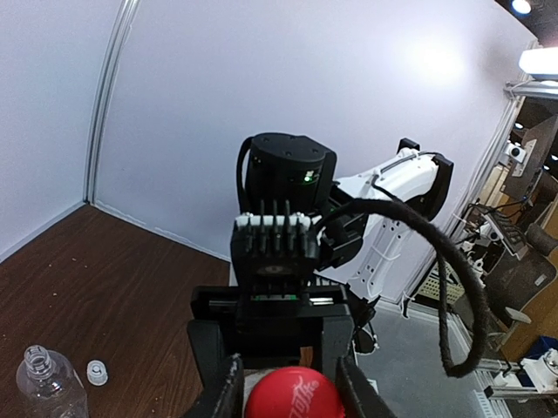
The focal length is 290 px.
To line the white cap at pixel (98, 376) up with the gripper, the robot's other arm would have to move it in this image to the right.
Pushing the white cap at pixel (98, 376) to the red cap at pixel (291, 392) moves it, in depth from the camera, closer
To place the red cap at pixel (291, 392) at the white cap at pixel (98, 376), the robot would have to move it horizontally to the left in the image.
